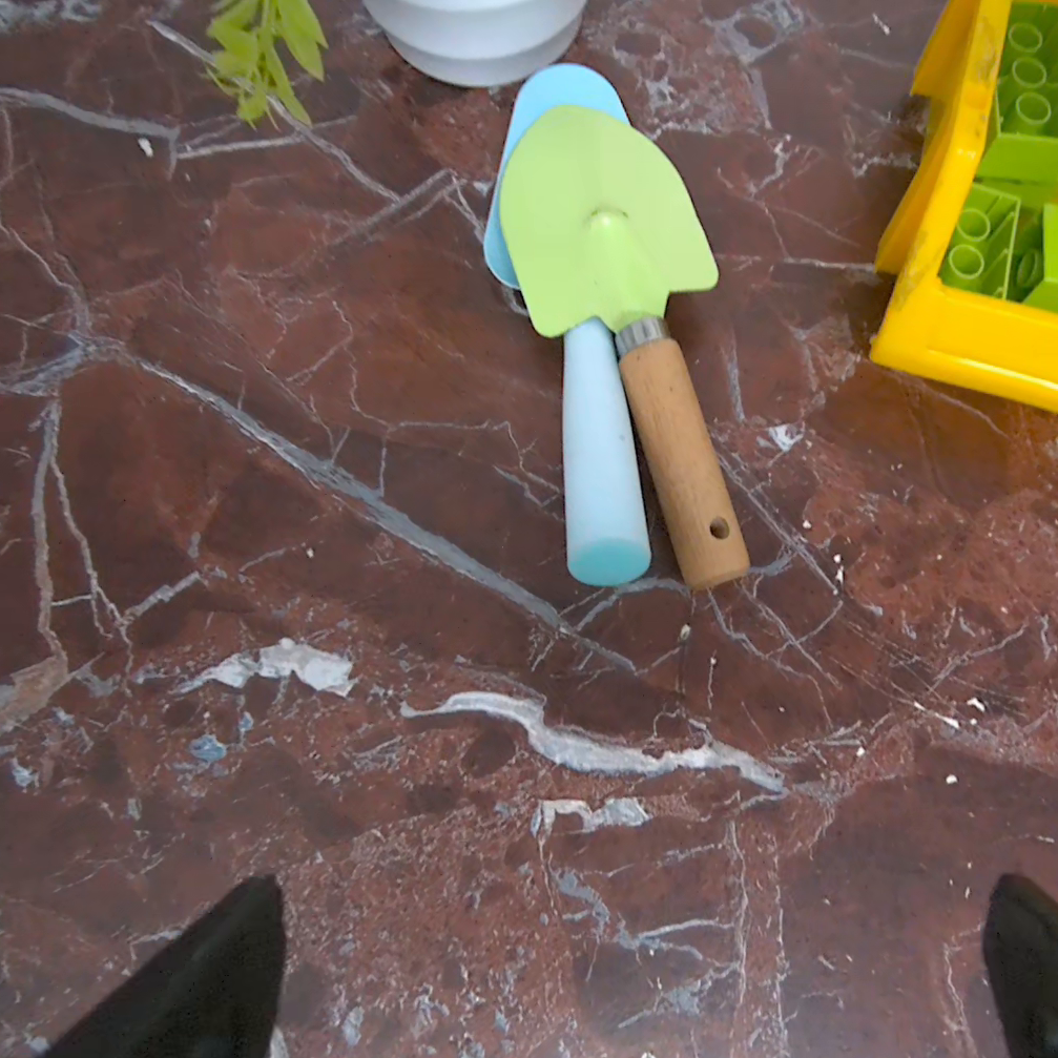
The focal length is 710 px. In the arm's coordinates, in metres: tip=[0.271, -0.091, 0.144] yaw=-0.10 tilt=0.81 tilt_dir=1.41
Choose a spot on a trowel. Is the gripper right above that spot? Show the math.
Trowel: at (605, 209)
Where the gripper would land: (598, 848)
Offset right in the picture ≈ 0.000 m
Offset up in the picture ≈ 0.204 m
Picture right, in the arm's axes = (cos(yaw), sin(yaw)) = (cos(-0.10), sin(-0.10)) = (0.995, -0.100)
Picture up, in the arm's axes = (-sin(yaw), cos(yaw)) = (0.100, 0.995)
Move = offset right · picture right + offset up · picture up = 0.000 · (0.995, -0.100) + 0.204 · (0.100, 0.995) = (0.020, 0.203) m
Goal = tip + move = (0.271, -0.091) + (0.020, 0.203) = (0.291, 0.112) m
Distance to move = √(0.020² + 0.203²) = 0.204 m
Lined up (within 0.02 m)? 0.204 ≥ 0.02, so no
